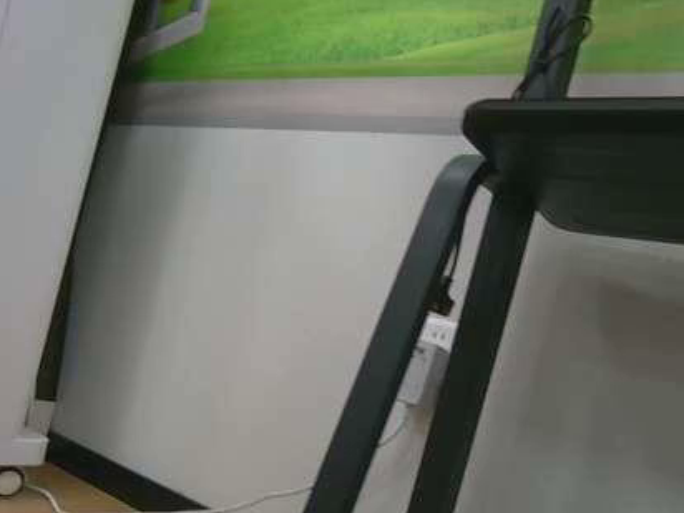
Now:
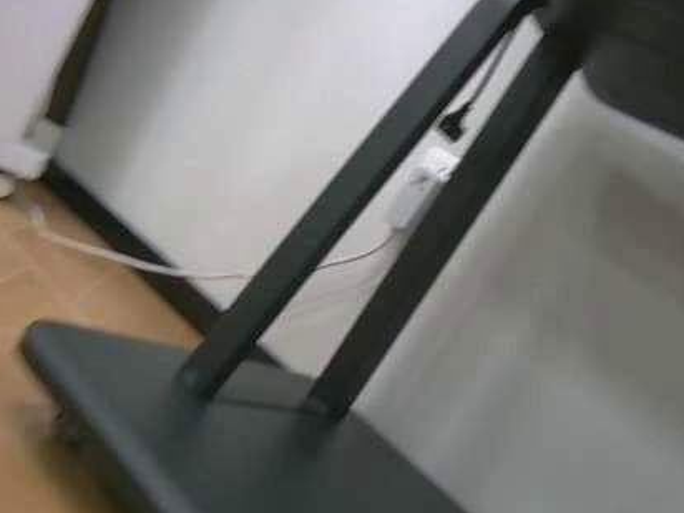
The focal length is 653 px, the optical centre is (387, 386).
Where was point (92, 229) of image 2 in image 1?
[108, 495]
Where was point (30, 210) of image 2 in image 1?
[43, 495]
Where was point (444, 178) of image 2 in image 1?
[445, 343]
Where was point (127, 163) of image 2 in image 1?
[124, 416]
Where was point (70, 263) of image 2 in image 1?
out of view
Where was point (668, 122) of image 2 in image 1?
[640, 230]
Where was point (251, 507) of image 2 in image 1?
out of view
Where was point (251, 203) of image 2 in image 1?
[258, 419]
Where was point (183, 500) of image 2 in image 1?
out of view
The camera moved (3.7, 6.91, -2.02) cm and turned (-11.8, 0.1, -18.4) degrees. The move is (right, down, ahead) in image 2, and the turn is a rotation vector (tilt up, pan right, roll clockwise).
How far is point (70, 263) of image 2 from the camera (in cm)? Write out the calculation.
Match in image 1: out of view, so can't triangulate
Depth ≈ 100.2 cm
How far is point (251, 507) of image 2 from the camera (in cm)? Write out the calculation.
Match in image 1: out of view, so can't triangulate
Depth ≈ 49.7 cm
